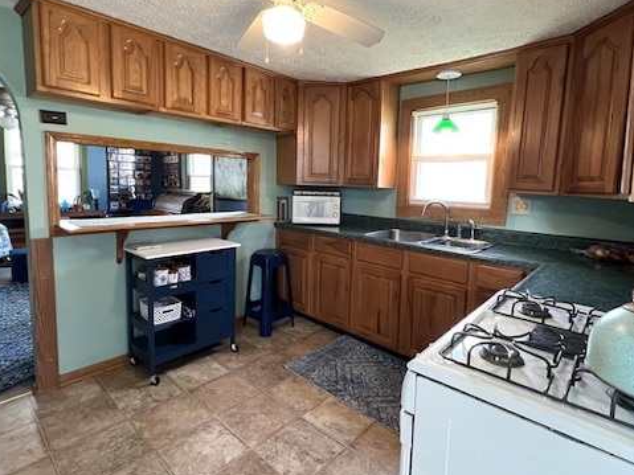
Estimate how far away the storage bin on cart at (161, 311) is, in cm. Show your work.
Edges: (139, 311), (182, 309)
Real span ~ 30.1 cm
Span in pixels = sqrt((182 - 139)**2 + (311 - 309)**2) = 43 px
Focal length ~ 340 px
Depth = focal length * real span / span in pixels = 340 * 30.1 / 43 = 238.0 cm
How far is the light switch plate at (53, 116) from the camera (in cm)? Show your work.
Edges: (39, 116), (67, 118)
Real span ~ 16.8 cm
Span in pixels = sqrt((67 - 39)**2 + (118 - 116)**2) = 28 px
Depth = focal length * real span / span in pixels = 340 * 16.8 / 28 = 204.0 cm
